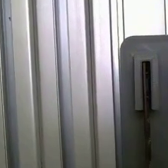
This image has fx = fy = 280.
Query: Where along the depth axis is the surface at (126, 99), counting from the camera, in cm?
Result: roughly 19.0 cm
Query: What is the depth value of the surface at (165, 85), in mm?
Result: roughly 184 mm
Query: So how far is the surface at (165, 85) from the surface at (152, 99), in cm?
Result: roughly 2.3 cm
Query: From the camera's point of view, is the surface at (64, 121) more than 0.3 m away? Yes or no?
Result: no
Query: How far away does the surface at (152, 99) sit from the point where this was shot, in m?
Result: roughly 0.167 m
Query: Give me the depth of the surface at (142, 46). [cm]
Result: roughly 18.8 cm
